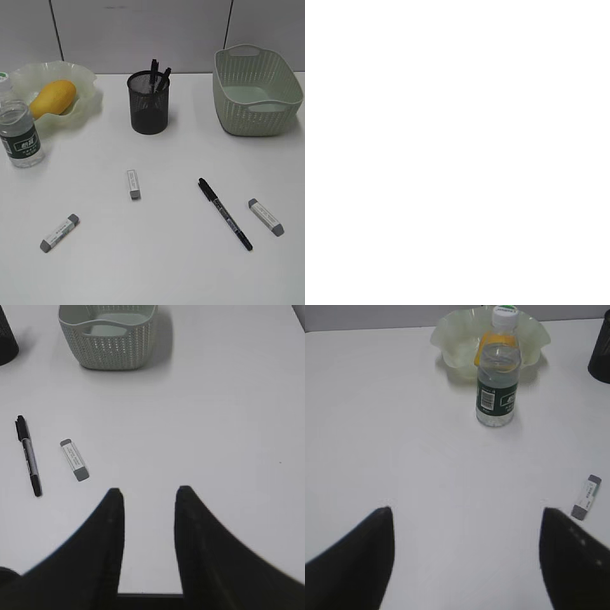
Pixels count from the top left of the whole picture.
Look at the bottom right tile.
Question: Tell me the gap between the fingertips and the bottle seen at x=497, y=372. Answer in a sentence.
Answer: The distance separating the bottle seen at x=497, y=372 from the fingertips is 0.320 metres.

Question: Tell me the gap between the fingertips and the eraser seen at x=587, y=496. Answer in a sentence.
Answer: The distance separating the eraser seen at x=587, y=496 from the fingertips is 0.310 metres.

